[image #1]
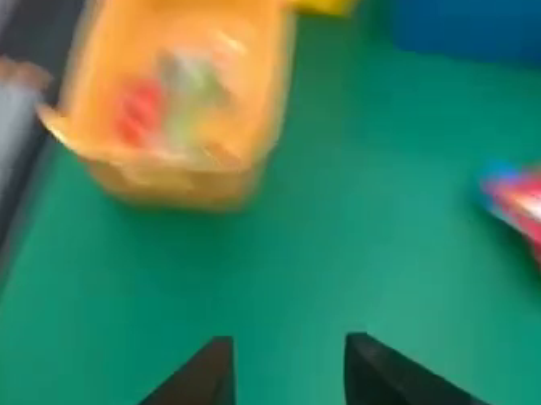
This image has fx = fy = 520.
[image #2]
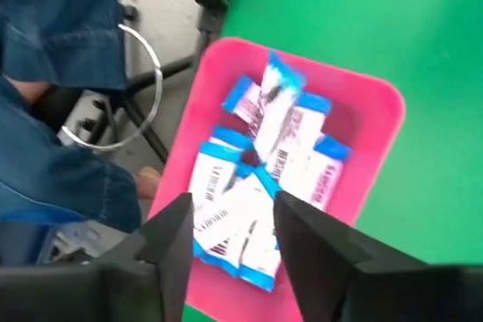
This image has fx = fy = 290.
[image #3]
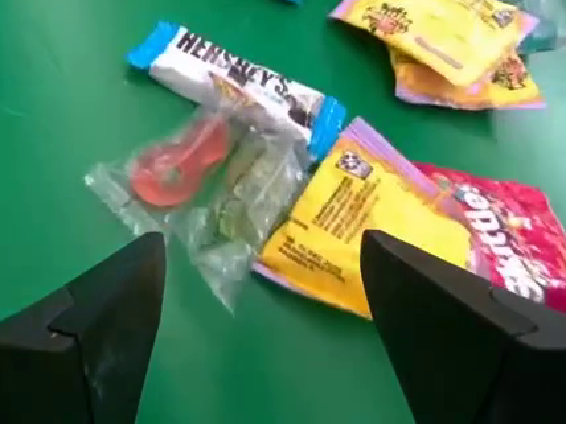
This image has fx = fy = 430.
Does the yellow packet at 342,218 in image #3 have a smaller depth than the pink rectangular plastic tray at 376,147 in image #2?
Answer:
Yes
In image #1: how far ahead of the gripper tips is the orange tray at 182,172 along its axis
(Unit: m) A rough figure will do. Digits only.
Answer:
0.15
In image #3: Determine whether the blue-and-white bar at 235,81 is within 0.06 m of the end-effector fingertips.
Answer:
No
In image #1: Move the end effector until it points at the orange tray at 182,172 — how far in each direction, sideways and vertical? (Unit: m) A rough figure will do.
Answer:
0.04 left / 0.01 up
